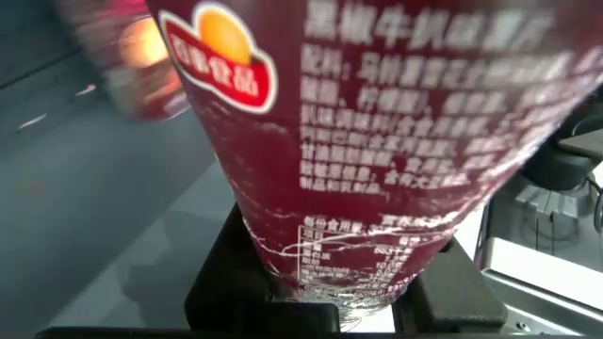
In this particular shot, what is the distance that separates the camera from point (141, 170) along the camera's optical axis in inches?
11.17

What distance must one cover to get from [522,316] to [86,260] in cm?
51.1

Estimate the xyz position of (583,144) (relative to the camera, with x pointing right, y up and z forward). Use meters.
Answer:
(0.391, 0.041, 0.420)

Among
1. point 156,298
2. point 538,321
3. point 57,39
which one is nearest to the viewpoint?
point 156,298

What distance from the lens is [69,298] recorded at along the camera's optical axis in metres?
0.21

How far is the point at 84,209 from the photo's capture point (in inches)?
9.98

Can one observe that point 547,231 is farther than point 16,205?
Yes

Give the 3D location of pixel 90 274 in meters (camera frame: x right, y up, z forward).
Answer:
(-0.153, -0.074, 0.223)

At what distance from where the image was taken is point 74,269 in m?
0.22

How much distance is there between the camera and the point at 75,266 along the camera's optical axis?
225 millimetres

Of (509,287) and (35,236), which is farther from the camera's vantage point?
(509,287)

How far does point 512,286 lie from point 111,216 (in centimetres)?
47.9

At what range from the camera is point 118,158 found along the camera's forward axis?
0.953ft

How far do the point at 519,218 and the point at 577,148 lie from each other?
12.3 centimetres

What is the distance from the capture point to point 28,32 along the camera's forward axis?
245 millimetres

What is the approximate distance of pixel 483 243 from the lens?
1.501ft

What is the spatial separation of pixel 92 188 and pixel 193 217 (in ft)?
0.31
